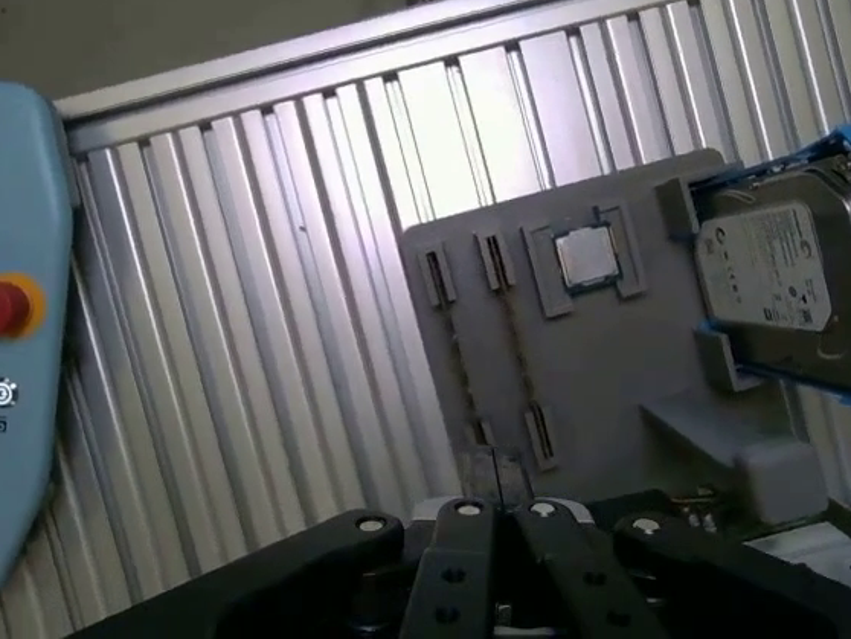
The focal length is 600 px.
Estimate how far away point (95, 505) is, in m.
0.373
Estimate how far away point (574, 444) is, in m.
0.372
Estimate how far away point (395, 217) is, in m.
0.377
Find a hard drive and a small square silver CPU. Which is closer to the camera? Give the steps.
Hard drive: at (809, 266), depth ~ 26.0 cm
Small square silver CPU: at (586, 250), depth ~ 35.9 cm
Compare the depths: 26.0 < 35.9
Closer: hard drive
